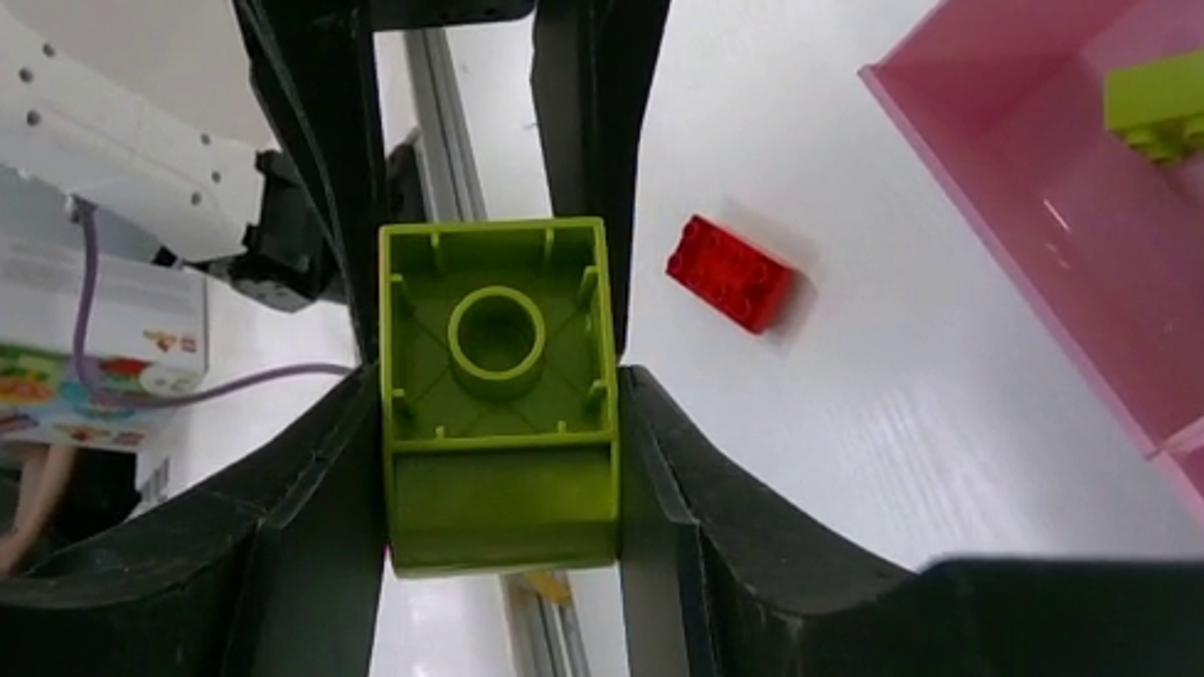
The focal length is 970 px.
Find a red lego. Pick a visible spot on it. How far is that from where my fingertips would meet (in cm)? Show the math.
Where the fingertips would meet: at (505, 383), depth ≈ 14.9 cm
Red lego: at (727, 272), depth ≈ 42.1 cm
Ahead = object depth − fingertip depth = 42.1 − 14.9 = 27.2 cm
Right of the fingertips ≈ 8.6 cm
Down from the fingertips ≈ -1.3 cm
Total distance = √(ahead² + right² + down²) = √(27.2² + 8.6² + (-1.3)²) = 28.6 cm
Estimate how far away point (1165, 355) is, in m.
0.287
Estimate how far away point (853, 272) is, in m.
0.391
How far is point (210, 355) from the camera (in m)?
0.970
